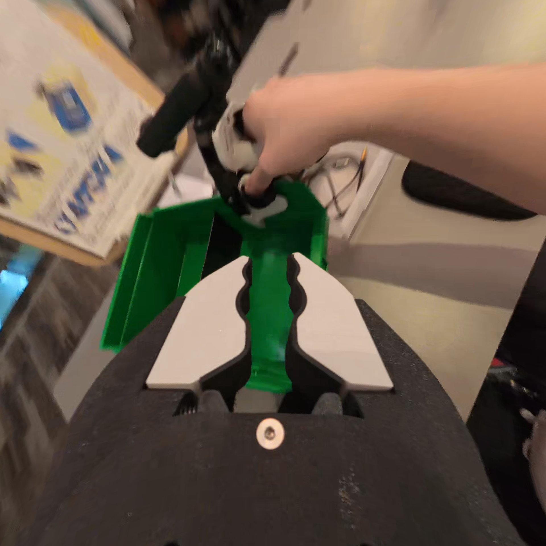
Tell me the distance between the camera and the worktop at (413, 310). No need to be exact.
Roughly 33 cm.
Between the spot at pixel (460, 307) and the green bin at (165, 266), what's the distance? No need to be exact.
They're about 46 cm apart.
Could you check which is nearer to the camera, the green bin at (165, 266) or the spot at pixel (488, 268)?
The spot at pixel (488, 268), I think.
From where this photo was taken, how far away is the spot at pixel (460, 307)? No need to be exact.
I'd estimate 31 cm.
At what distance from the camera does the spot at pixel (287, 194) appear? No need to be exact.
Roughly 26 cm.
The spot at pixel (488, 268) and the worktop at (413, 310): distance? No need to be exact.
11 cm or so.
What's the camera's distance to the spot at pixel (136, 510)? No need to be exact.
About 4 cm from the camera.
